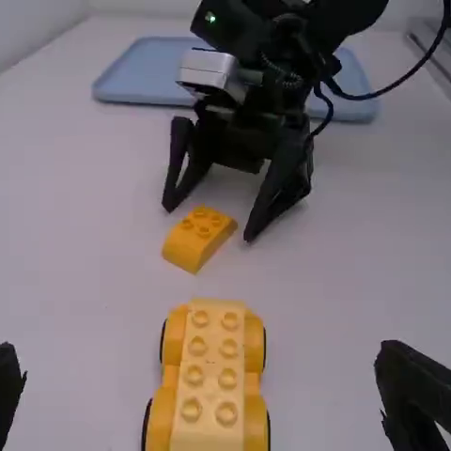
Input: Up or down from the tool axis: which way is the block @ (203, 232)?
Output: Move down.
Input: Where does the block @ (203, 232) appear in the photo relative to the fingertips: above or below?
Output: In the photo, the block @ (203, 232) is above the fingertips.
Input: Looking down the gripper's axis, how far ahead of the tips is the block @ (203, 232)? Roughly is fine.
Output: It's 18 cm.
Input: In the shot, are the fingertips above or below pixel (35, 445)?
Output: The fingertips appear above pixel (35, 445) in the shot.
